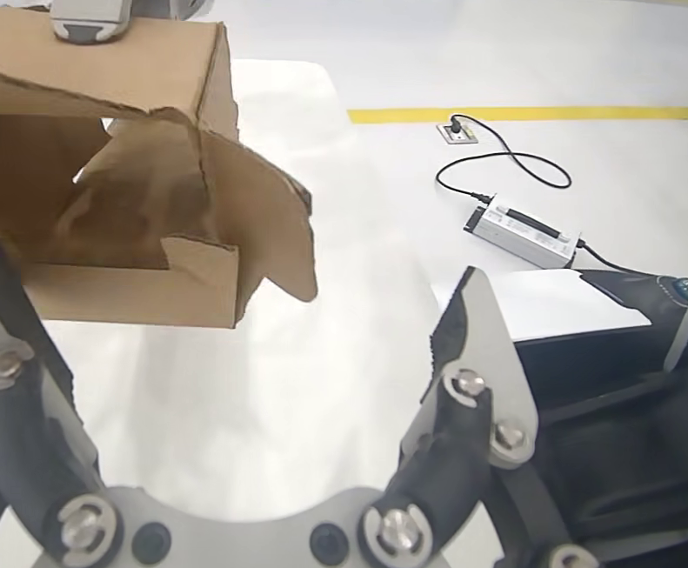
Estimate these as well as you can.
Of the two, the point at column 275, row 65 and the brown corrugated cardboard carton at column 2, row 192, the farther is the point at column 275, row 65.
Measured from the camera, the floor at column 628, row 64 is 230.1 centimetres away.
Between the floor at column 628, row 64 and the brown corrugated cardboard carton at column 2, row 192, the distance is 289.7 centimetres.
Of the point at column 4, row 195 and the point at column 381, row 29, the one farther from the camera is the point at column 381, row 29.
